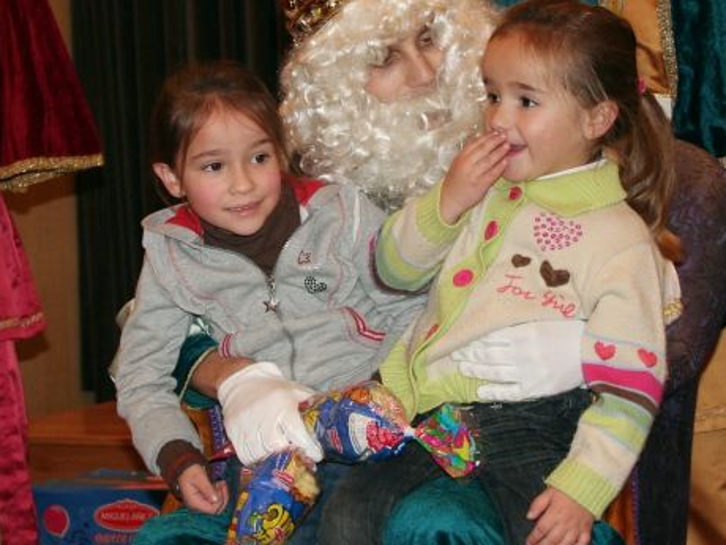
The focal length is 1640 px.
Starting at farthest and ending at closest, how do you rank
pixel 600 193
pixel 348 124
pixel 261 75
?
pixel 261 75 > pixel 348 124 > pixel 600 193

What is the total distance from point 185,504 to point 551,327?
567 millimetres

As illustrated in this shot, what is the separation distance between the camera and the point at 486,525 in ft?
6.51

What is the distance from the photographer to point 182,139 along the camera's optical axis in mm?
2355

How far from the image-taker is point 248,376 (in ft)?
7.51

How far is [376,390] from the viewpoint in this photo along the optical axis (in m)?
2.09

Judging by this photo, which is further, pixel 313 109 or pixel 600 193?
pixel 313 109

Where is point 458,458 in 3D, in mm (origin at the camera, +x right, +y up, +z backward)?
(118, -230, -2041)

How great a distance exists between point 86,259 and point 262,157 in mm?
3462

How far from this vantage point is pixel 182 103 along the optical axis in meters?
2.35

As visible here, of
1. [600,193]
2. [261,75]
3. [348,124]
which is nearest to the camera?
[600,193]

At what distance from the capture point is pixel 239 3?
5540 mm

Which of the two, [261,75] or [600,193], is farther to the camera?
[261,75]

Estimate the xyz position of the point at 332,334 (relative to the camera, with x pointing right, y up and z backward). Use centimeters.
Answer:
(-4, -9, -240)

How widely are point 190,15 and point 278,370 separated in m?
3.38

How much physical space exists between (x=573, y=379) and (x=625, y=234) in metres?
0.20

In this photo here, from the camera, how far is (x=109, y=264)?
568cm

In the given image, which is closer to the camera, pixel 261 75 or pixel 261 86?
pixel 261 86

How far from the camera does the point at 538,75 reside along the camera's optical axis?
6.99 ft

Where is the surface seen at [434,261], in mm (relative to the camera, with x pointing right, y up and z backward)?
(99, 15, -2269)

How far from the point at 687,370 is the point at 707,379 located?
0.83 meters

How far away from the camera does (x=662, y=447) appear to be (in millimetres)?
2242

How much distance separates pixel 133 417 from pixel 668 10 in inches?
49.4
